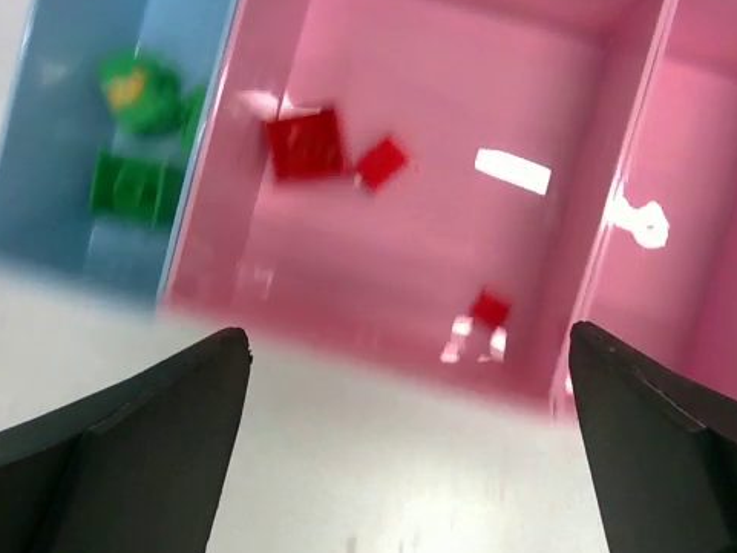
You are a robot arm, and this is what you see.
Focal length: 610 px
(1) Suppose a robot must pull the green lego at (138, 190), not push it, so it ends up further off-centre in the image. Which side of the green lego at (138, 190) should the gripper hold, left or right?
[A] left
[B] right
Solution: A
(2) Coming at the green lego at (138, 190) from the same side as the small red lego at (305, 141): is that the right or left in the camera image?
[A] right
[B] left
Solution: A
